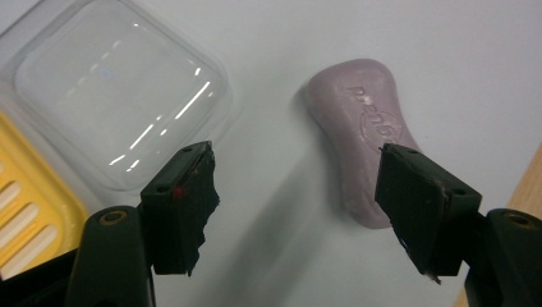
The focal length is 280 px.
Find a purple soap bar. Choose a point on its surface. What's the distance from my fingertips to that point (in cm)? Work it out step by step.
Where the fingertips would meet: pixel (294, 172), depth ~ 11.4 cm
Purple soap bar: pixel (353, 92), depth ~ 14.5 cm
Forward = object depth - fingertip depth = 14.5 - 11.4 = 3.1 cm
Right of the fingertips ~ 3.3 cm
Down from the fingertips ~ -3.9 cm
Distance = sqrt(forward**2 + right**2 + down**2) = sqrt(3.1**2 + 3.3**2 + (-3.9)**2) = 6.0 cm
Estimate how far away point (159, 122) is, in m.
0.174
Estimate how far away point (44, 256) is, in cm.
14.9
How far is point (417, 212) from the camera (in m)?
0.077
